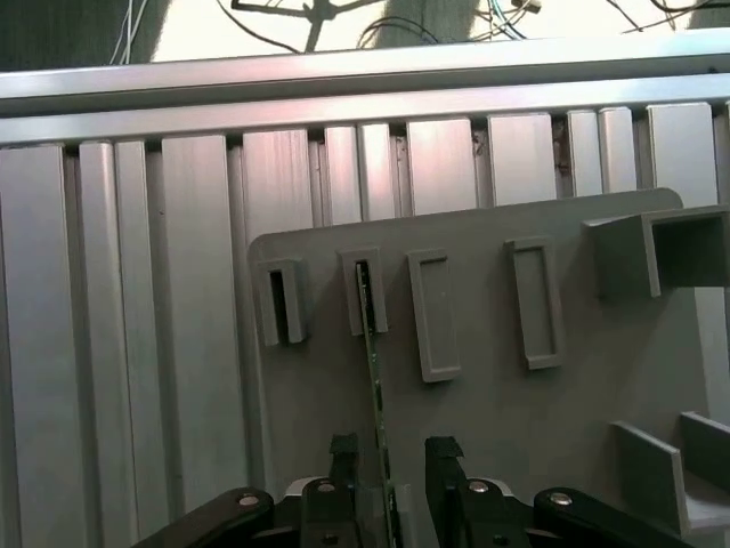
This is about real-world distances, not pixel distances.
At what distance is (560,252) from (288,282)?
125 mm

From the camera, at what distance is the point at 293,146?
0.22 meters

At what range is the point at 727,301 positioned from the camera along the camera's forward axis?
0.718ft

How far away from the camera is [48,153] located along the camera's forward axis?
21.6cm

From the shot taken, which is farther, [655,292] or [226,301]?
[226,301]

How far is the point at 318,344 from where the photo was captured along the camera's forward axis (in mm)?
209

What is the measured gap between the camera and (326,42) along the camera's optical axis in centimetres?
105.6

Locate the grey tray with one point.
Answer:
(491,411)

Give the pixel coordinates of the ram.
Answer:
(374, 365)

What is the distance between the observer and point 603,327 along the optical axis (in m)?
0.21

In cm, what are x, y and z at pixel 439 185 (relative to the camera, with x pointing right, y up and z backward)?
(3.7, 4.6, -21.7)

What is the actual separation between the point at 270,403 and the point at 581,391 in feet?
0.47

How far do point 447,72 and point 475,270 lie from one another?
0.10m

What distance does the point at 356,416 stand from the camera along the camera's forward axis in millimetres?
209

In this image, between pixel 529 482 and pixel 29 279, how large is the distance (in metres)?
0.26

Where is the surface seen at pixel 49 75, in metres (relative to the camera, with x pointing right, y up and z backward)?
(-0.151, 0.099, -0.215)

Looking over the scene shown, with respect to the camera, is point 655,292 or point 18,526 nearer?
point 655,292

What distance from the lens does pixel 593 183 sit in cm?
21.8
